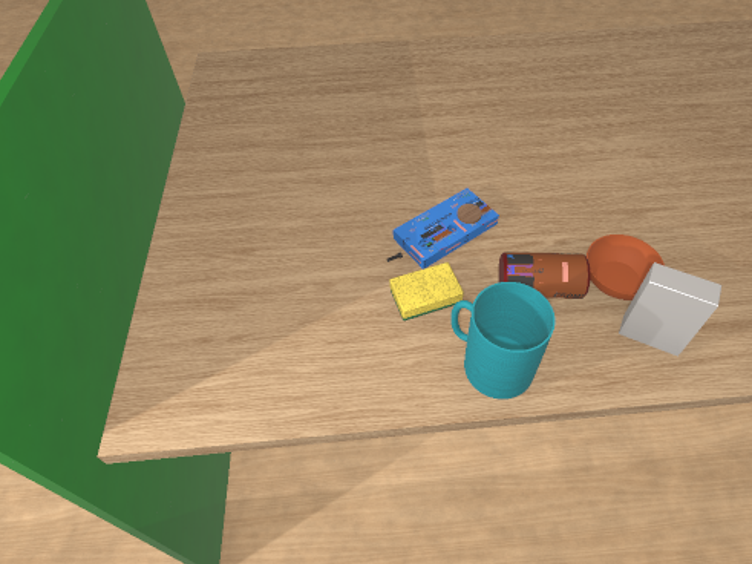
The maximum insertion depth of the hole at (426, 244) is 7 mm.
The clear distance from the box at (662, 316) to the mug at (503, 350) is 133 mm.
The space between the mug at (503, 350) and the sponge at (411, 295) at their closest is 56 mm.
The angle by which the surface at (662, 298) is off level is 90 degrees.
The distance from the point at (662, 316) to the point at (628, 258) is 159 mm.
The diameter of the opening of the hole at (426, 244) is 24 mm.
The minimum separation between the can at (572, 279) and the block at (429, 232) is 73 mm.
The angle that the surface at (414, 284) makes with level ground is 0 degrees.
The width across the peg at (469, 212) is 40 mm.
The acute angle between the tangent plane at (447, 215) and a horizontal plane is 0 degrees.
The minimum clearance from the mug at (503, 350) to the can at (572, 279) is 52 mm.
